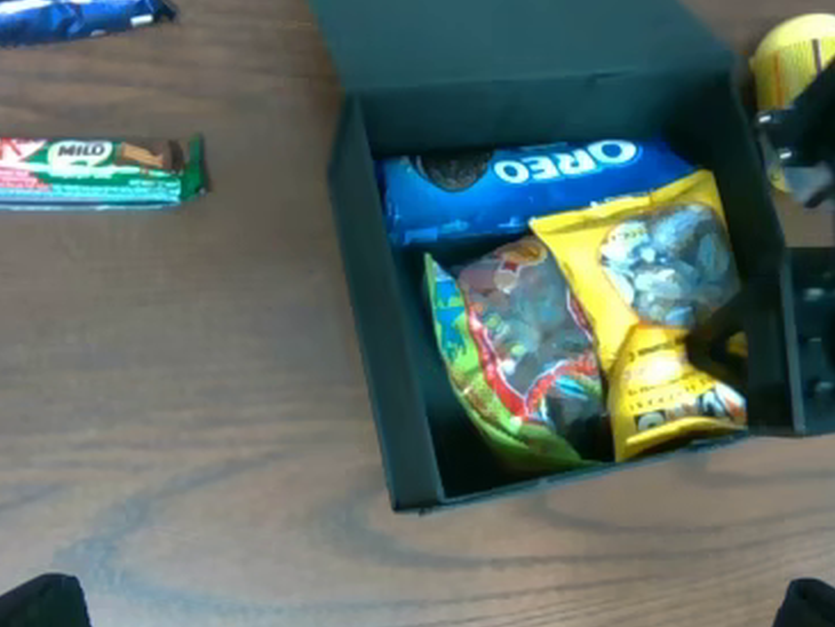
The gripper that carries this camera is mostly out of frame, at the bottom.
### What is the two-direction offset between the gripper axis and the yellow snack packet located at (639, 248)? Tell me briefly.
Shift 104 mm to the right and 40 mm down.

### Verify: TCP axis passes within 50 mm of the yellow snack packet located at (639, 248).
no

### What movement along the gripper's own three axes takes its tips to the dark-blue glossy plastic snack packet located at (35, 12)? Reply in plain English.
187 mm to the left, 64 mm up and 318 mm forward in the gripper frame.

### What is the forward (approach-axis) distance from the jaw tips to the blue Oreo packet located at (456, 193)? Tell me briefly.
It's 285 mm.

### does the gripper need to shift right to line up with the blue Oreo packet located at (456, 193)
yes

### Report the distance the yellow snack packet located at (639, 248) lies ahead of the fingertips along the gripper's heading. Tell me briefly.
275 mm more.

